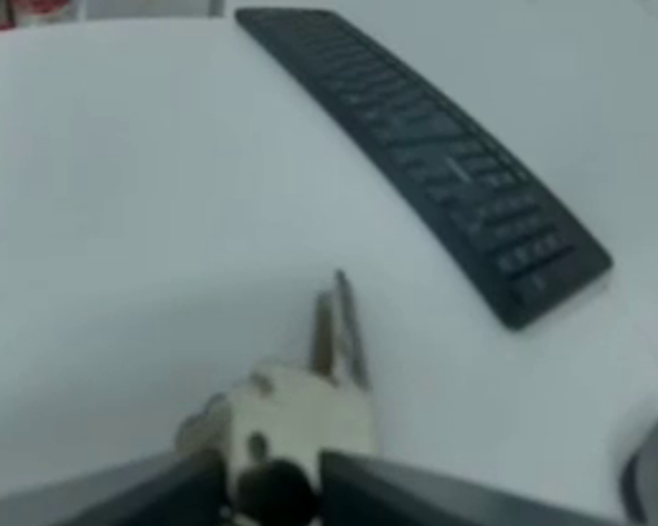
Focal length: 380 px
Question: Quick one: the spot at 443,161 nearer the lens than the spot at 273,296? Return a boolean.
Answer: false

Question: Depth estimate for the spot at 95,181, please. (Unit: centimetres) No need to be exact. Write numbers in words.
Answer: nineteen centimetres

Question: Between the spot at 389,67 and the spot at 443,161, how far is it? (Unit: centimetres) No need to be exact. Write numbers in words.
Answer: fifteen centimetres

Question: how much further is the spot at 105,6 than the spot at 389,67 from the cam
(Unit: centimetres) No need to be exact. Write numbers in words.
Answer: twenty-five centimetres

